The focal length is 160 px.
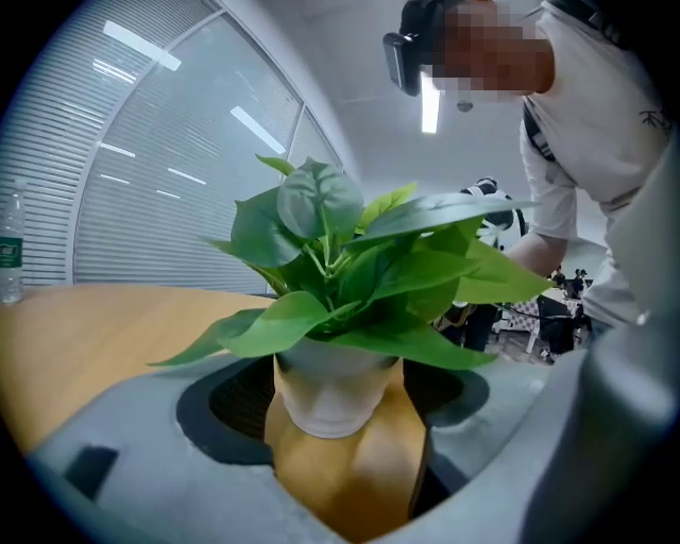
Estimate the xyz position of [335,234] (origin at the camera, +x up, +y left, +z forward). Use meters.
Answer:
(0.026, 0.004, 0.120)

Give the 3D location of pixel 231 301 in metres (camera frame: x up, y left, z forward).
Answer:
(-0.092, 0.315, 0.402)

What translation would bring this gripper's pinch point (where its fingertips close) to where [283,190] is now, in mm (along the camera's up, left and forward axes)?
(115, 53, 4)

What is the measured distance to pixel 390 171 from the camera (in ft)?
9.786

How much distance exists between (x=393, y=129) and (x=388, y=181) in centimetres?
102.7

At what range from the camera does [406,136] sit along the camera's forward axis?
2311mm

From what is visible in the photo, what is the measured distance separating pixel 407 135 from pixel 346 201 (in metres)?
3.424

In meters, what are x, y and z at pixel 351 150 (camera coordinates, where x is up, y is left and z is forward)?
(2.119, -0.178, 2.473)

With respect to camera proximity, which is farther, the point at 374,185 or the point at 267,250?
the point at 374,185

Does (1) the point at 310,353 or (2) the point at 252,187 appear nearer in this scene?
(1) the point at 310,353

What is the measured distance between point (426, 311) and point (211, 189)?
3.333 ft

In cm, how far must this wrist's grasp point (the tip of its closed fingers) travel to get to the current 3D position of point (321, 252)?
7.1

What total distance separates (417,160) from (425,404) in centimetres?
366.1

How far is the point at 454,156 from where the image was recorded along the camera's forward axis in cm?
214.0

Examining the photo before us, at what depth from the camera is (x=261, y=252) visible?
109mm

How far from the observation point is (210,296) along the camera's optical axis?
39.3 centimetres

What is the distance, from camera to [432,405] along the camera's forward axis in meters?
0.074

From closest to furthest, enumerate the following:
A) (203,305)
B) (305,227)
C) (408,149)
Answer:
(305,227) → (203,305) → (408,149)

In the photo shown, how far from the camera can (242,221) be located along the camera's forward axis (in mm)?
94

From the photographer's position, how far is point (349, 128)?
7.529 feet

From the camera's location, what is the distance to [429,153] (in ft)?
7.790

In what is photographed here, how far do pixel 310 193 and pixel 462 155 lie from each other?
3435mm

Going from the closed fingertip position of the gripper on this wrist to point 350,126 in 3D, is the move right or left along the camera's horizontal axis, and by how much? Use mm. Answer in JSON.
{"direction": "right", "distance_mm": 153}

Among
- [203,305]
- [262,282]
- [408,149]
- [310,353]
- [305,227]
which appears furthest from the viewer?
[408,149]

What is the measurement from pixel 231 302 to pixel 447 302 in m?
0.487

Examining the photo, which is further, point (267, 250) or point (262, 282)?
point (262, 282)

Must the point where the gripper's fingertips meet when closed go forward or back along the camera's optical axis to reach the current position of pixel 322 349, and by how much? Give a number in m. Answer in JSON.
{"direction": "back", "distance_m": 0.020}
